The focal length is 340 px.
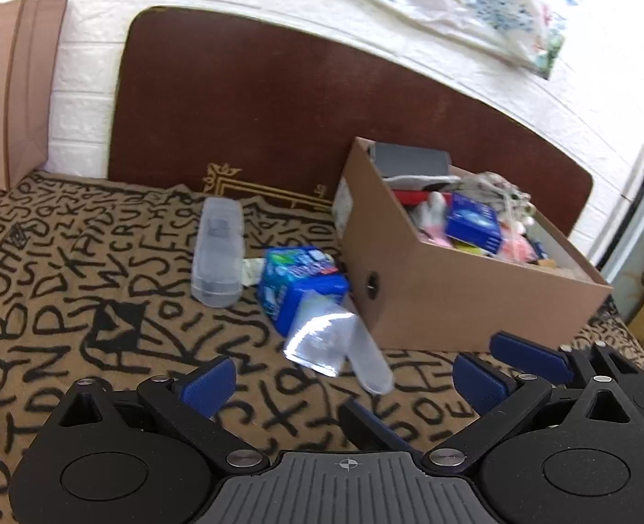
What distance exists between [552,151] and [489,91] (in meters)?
0.164

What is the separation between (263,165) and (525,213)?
35.3 cm

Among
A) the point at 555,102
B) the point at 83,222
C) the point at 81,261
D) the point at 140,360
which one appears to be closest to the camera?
the point at 140,360

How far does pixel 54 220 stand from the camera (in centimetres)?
29.7

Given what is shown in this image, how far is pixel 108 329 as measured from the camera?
0.223m

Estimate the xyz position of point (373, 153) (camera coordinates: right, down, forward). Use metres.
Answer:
(0.057, -0.124, 0.377)

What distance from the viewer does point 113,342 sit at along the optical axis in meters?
0.216

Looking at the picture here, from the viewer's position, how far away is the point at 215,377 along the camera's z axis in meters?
0.114

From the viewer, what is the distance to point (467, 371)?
0.116 m

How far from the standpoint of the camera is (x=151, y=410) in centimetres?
8.0

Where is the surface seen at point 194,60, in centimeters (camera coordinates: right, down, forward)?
(-16.8, -26.0, 37.0)

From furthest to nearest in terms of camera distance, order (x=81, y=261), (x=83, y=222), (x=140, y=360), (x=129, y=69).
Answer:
1. (x=129, y=69)
2. (x=83, y=222)
3. (x=81, y=261)
4. (x=140, y=360)

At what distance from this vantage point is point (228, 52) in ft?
1.221

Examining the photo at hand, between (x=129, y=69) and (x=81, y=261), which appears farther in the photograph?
(x=129, y=69)

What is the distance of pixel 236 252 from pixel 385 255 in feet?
0.431

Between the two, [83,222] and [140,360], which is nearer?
[140,360]

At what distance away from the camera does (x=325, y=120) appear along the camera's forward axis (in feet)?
1.443

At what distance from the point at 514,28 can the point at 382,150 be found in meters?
0.298

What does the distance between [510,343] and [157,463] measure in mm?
184

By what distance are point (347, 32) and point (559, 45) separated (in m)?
0.350

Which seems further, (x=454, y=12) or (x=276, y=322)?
(x=454, y=12)

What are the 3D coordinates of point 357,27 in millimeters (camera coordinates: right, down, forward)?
(42, -322, 392)

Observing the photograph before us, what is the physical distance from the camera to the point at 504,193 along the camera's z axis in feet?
1.165
